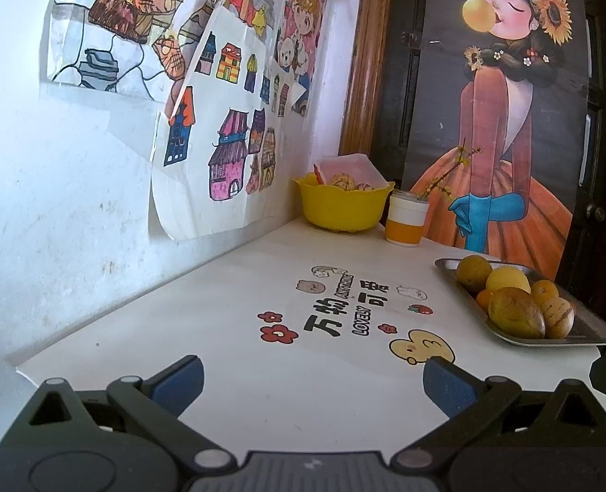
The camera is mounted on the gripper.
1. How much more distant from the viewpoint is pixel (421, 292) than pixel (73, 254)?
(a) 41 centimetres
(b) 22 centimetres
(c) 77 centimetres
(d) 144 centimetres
b
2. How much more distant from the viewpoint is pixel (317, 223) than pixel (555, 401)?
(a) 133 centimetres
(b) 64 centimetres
b
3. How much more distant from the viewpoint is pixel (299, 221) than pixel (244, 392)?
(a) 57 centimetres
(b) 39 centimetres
a
